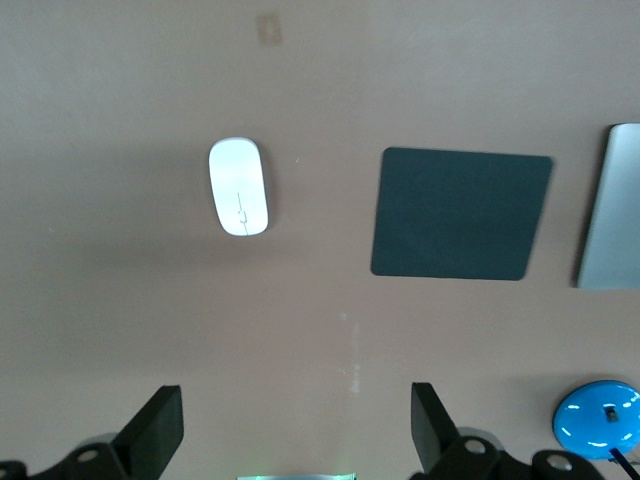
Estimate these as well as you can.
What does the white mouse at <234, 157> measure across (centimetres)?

6.0

